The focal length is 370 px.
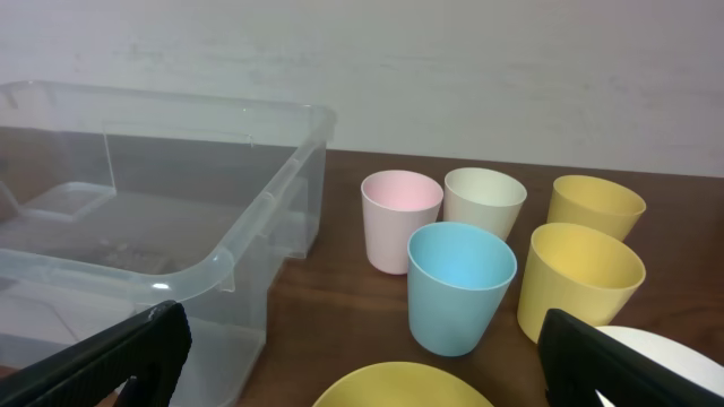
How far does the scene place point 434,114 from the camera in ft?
1.89

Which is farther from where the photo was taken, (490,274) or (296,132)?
(296,132)

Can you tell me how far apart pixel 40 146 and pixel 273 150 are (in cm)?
27.0

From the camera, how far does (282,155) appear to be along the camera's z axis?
379 mm

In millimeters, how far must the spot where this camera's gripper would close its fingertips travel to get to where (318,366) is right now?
200

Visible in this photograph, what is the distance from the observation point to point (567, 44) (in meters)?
0.51

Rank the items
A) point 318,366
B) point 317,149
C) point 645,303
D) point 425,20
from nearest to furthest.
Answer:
point 318,366
point 317,149
point 645,303
point 425,20

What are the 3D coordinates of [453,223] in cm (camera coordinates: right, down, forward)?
(7.7, 1.7, 29.8)

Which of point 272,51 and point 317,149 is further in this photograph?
point 272,51

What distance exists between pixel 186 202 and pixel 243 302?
0.25m

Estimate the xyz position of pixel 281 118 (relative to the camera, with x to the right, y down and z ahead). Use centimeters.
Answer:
(-7.7, -8.3, 36.2)

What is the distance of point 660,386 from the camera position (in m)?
0.06

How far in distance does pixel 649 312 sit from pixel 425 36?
41.9 cm

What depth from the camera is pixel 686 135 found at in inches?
21.78

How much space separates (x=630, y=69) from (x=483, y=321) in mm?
475

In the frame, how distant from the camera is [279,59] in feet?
1.77

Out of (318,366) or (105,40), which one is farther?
(105,40)

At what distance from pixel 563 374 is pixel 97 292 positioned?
18.1 cm

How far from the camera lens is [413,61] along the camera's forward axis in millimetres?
535

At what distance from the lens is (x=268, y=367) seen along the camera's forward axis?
0.27m

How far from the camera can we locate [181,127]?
38.7 cm

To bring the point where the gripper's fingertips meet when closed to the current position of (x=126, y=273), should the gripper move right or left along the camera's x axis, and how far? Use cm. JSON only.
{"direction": "left", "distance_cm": 10.2}

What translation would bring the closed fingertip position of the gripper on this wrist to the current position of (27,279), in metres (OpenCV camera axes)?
(-0.149, 0.000, 0.069)

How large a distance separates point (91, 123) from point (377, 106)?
1.230ft

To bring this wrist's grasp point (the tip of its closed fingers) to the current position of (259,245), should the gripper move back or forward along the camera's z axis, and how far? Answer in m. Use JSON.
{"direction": "forward", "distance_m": 0.133}

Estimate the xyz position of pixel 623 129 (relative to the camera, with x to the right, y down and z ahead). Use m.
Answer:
(0.407, -0.112, 0.559)

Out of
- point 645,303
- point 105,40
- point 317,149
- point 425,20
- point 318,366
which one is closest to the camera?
point 318,366
